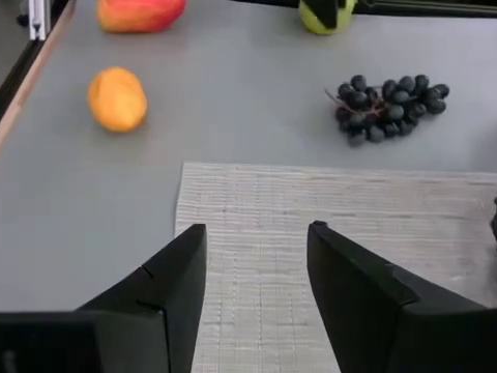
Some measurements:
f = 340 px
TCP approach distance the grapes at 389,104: 26.9 centimetres
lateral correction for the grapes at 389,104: right
